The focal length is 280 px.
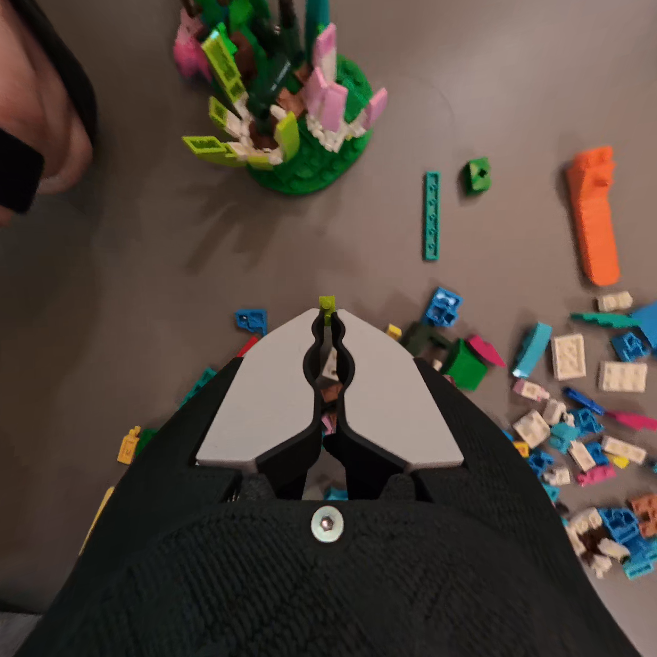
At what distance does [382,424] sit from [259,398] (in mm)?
35

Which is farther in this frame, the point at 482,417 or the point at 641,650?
the point at 641,650

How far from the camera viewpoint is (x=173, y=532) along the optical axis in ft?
0.16

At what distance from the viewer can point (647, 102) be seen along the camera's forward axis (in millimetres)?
154

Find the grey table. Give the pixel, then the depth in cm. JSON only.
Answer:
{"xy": [141, 271], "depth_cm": 16.5}

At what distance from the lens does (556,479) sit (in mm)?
167

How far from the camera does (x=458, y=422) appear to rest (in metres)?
0.07

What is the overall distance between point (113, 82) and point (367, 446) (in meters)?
0.23

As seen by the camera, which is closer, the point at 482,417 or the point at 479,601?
the point at 479,601

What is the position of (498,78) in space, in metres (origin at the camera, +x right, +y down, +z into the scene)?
(0.094, -0.137, 0.154)

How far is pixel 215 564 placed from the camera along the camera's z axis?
0.04 m

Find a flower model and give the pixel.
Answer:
(285, 105)

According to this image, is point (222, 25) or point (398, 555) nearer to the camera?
point (398, 555)

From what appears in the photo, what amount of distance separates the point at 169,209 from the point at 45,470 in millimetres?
178

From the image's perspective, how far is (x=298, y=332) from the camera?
108mm

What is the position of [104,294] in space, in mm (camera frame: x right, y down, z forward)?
(-132, -20, 166)

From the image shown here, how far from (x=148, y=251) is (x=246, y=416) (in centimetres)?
13.9

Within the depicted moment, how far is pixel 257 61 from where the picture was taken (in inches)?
5.21

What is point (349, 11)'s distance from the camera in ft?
0.50
